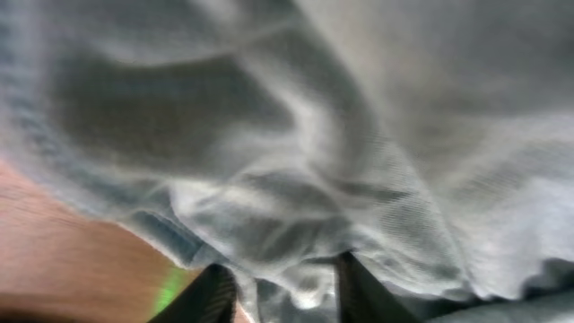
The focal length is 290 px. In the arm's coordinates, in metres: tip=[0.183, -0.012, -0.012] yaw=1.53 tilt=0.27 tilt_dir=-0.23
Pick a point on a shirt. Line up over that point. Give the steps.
Shirt: pixel (313, 135)
Going straight down, the gripper lands at: (286, 265)
Offset right in the image: about 0.006 m
Offset up in the image: about 0.051 m
Image right, in the arm's axes = (cos(yaw), sin(yaw)) = (cos(1.53), sin(1.53)) = (0.041, 0.999)
Image up, in the arm's axes = (-sin(yaw), cos(yaw)) = (-0.999, 0.041)
Move = offset right * image right + offset up * image up = 0.006 * (0.041, 0.999) + 0.051 * (-0.999, 0.041) = (-0.051, 0.008) m
New position = tip + move = (0.183, -0.012) + (-0.051, 0.008) = (0.132, -0.004) m
Length of the move = sqrt((-0.051)^2 + 0.008^2) = 0.052 m
Lined up already (within 0.02 m)? 0.052 >= 0.02, so no
